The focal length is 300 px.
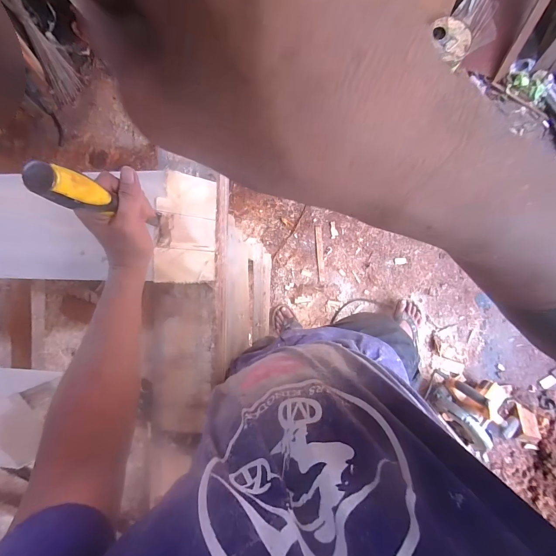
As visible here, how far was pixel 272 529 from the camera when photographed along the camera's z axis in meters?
0.180

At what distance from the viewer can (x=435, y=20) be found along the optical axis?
1093 mm

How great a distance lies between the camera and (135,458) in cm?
52.7

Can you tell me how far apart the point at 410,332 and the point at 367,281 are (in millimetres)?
264

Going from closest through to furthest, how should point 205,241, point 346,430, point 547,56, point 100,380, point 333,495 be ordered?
1. point 333,495
2. point 346,430
3. point 100,380
4. point 205,241
5. point 547,56

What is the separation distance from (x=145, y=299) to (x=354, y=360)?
0.375 metres

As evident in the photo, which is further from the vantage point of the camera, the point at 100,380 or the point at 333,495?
the point at 100,380

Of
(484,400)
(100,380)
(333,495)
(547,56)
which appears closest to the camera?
(333,495)

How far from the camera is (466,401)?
1.093m

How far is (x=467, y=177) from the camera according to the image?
1419 millimetres

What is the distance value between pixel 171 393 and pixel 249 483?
12.92 inches

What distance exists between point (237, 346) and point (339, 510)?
438mm

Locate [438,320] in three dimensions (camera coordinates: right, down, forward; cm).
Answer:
(65.8, 17.3, 122.3)

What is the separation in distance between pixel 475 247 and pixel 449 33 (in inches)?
36.22

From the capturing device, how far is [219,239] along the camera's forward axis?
52.6 centimetres

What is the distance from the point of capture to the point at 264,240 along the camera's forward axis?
4.274 ft

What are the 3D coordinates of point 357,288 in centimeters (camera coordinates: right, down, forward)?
(33.9, 4.6, 127.7)

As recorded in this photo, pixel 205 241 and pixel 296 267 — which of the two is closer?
pixel 205 241

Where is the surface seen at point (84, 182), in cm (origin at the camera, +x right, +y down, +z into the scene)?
(-16.1, -7.9, 24.8)

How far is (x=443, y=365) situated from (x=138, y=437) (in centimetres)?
115.4

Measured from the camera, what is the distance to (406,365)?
540 mm

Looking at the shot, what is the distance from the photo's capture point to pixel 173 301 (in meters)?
0.517
